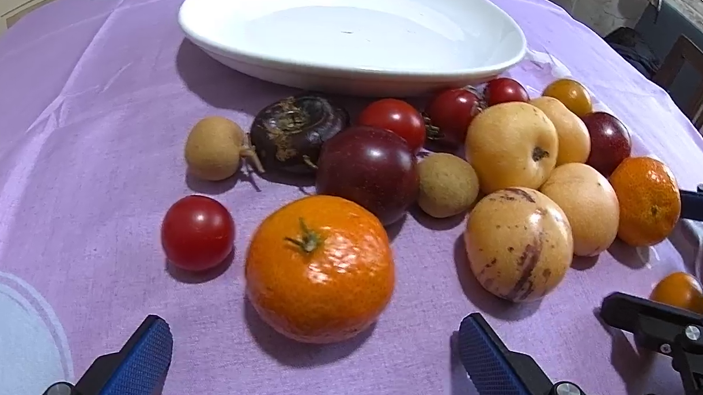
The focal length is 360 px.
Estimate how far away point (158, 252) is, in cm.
13.4
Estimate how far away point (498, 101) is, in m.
0.174
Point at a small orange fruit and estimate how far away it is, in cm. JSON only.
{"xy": [319, 268], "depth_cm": 9.0}
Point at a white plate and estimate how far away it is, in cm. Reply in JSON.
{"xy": [332, 26], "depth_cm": 24.6}
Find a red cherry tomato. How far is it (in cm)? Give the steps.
Position in the image: (197, 228)
Edge pixels: (197, 195), (197, 271)
Span in the image = 271 - 195 = 76 px
True span ≈ 2.6 cm
Depth = focal length · true span / span in the image = 360 · 2.6 / 76 = 12.3 cm
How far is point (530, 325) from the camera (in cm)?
11.8
